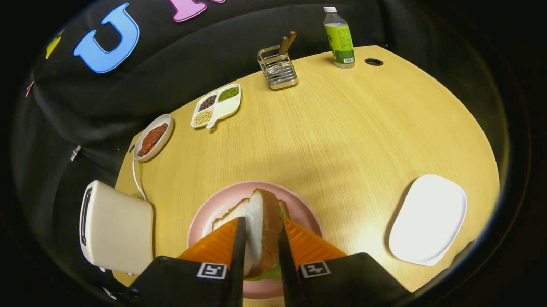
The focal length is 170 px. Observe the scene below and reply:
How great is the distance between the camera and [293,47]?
47.4cm

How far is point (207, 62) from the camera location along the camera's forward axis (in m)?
0.463

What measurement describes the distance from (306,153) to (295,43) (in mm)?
474

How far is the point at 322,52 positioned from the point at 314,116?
0.411 meters

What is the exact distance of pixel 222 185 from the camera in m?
0.275

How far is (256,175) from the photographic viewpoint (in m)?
0.266

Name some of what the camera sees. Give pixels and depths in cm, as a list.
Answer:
- light wooden table (355, 132): 25.3 cm
- round pink plate (215, 210): 22.4 cm

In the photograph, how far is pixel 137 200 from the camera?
24.7 cm

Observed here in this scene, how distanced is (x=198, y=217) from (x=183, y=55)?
55.3cm

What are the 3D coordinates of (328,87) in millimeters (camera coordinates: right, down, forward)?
(124, -168, 341)

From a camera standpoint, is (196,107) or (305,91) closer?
(305,91)

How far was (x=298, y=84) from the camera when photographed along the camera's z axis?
0.378m

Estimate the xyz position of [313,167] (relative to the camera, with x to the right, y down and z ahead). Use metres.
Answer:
(0.058, 0.022, 0.244)

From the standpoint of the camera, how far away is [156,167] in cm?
38.0

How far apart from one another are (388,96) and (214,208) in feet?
1.288

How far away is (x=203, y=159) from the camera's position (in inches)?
12.97

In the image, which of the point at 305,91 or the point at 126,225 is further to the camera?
the point at 305,91

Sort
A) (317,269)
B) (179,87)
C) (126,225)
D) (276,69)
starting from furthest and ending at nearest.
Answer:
(179,87)
(276,69)
(126,225)
(317,269)
